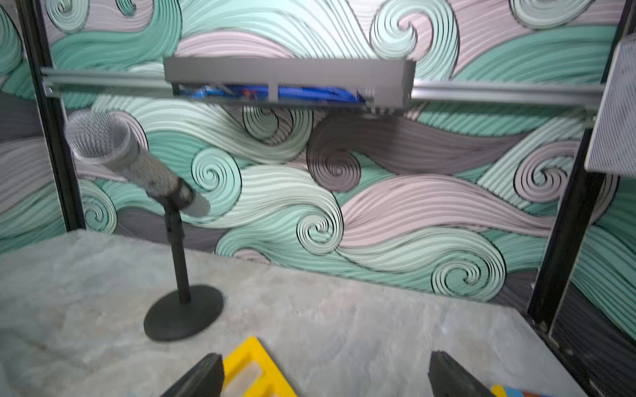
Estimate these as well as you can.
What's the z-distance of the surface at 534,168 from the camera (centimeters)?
42.3 centimeters
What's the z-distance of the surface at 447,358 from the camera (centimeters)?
7.6 centimeters
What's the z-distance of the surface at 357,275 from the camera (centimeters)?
45.4 centimeters
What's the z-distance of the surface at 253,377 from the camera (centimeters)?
26.4 centimeters
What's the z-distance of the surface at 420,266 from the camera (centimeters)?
48.5 centimeters
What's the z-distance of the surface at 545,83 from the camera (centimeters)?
39.2 centimeters
